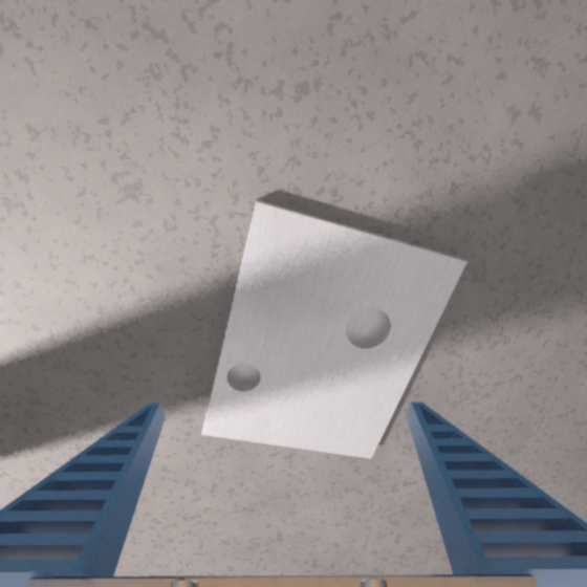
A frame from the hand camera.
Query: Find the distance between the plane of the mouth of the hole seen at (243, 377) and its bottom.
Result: 7mm
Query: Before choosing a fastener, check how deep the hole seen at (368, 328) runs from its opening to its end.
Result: 7mm
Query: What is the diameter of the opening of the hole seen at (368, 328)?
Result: 26mm
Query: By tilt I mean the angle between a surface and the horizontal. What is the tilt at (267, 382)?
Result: 0°
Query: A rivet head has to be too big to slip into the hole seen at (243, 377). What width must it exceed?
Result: 20mm
